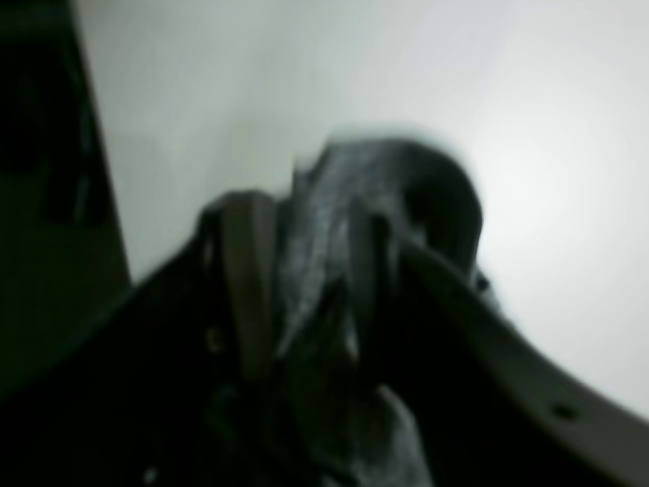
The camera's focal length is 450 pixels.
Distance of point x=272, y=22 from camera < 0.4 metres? yes
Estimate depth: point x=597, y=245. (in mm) 210 millimetres
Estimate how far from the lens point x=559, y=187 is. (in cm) 21.1 centimetres
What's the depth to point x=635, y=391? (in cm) 20.1 centimetres
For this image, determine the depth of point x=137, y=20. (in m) 0.192 metres
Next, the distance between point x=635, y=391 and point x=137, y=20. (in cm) 27.1 centimetres
